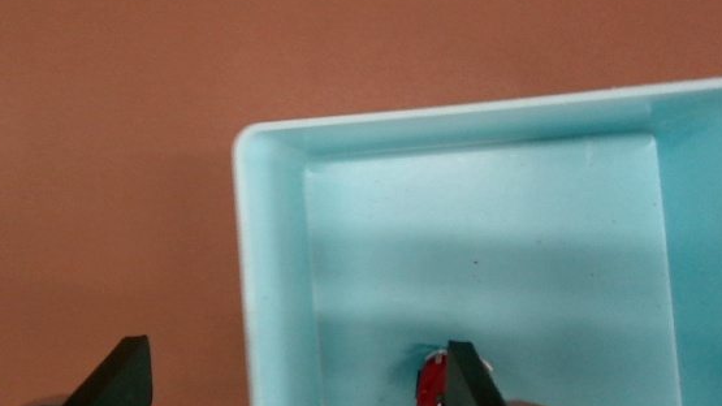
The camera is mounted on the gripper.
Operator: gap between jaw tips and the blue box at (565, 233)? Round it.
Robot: approx. 0.21 m
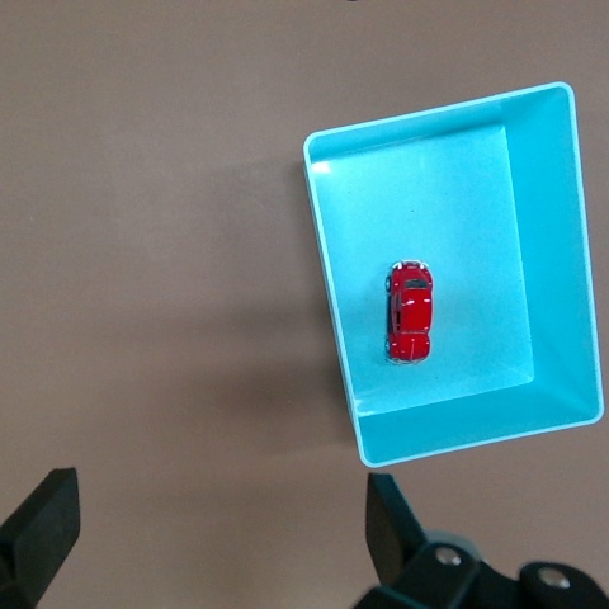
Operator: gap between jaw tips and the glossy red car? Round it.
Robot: approx. 0.40 m
